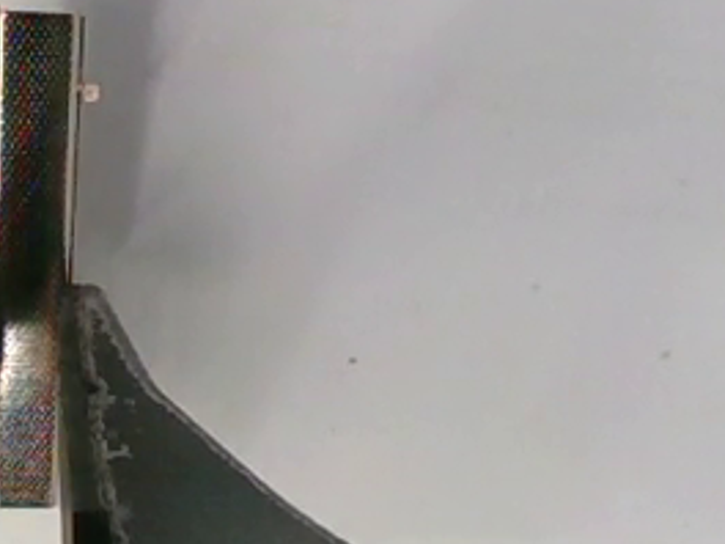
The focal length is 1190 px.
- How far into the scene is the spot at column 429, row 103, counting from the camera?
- 16.1 cm
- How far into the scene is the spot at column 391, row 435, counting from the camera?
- 18.3 cm
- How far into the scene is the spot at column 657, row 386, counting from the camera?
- 18.6 cm
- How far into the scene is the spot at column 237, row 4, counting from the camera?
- 14.9 cm
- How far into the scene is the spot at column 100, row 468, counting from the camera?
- 8.9 cm
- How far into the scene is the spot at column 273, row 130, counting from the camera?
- 15.8 cm
